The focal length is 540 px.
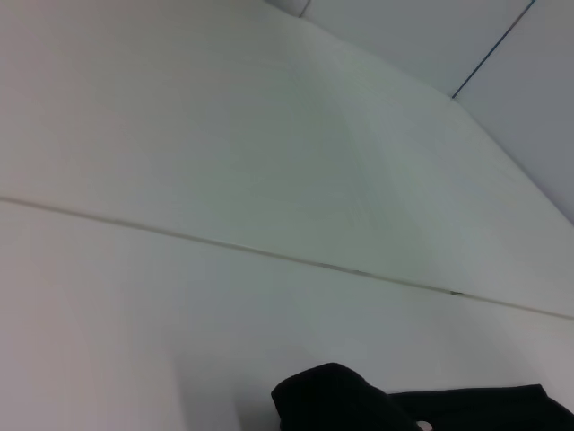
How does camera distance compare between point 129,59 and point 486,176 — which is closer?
point 129,59

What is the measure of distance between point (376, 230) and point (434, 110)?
502 mm

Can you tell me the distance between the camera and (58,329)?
0.218 m

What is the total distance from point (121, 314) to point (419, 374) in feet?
0.608

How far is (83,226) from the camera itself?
0.266 meters

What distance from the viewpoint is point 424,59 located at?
95.3cm

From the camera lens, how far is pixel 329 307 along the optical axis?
1.085 ft

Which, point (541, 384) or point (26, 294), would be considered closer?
point (26, 294)

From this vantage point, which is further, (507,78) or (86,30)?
(507,78)

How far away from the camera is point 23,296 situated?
221 millimetres

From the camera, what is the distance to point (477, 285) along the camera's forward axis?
0.475m

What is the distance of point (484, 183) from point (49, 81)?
1.864ft

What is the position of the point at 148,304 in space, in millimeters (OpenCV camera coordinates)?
(-61, 40, 253)

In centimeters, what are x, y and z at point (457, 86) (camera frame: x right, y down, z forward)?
(32.6, -24.3, 101.6)

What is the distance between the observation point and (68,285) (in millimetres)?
236

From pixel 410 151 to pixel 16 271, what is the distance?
51.2cm

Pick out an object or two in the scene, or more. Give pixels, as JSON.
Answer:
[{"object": "shirt", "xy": [337, 399]}]

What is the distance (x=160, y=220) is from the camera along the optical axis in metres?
0.302
